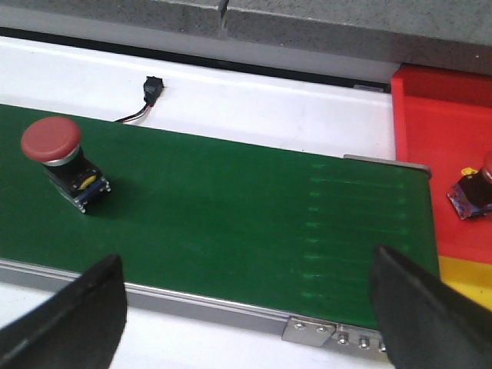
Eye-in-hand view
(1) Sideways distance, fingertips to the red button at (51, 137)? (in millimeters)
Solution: Left: 133 mm
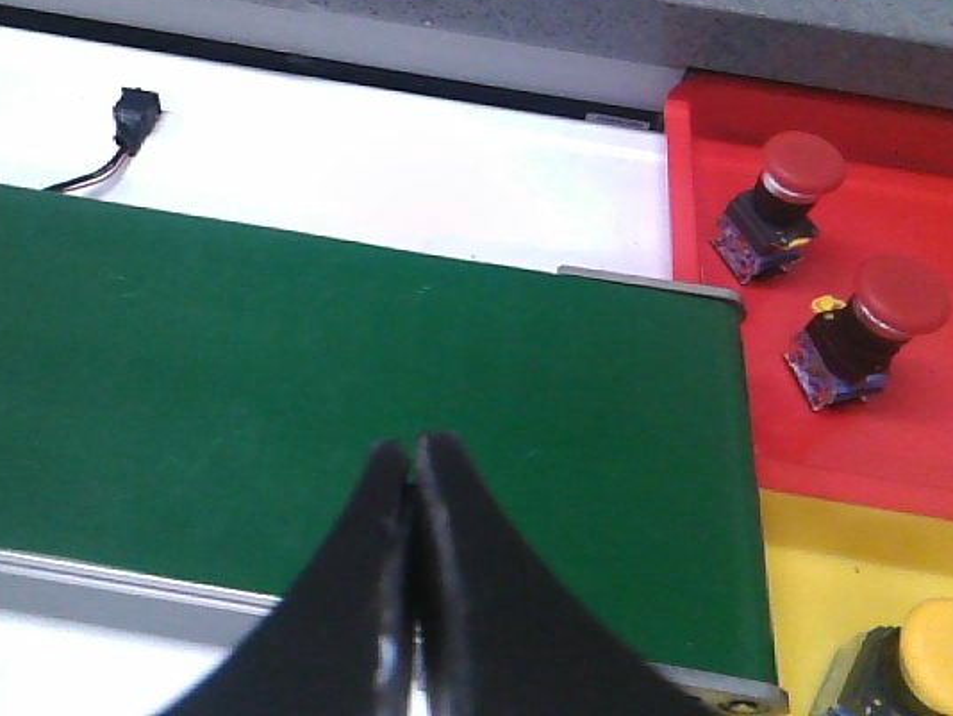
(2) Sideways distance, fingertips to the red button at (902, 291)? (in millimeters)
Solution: Right: 197 mm
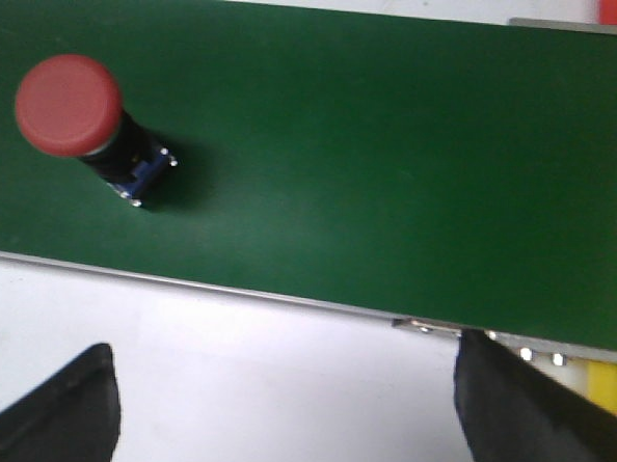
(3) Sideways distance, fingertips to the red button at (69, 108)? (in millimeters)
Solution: Left: 76 mm
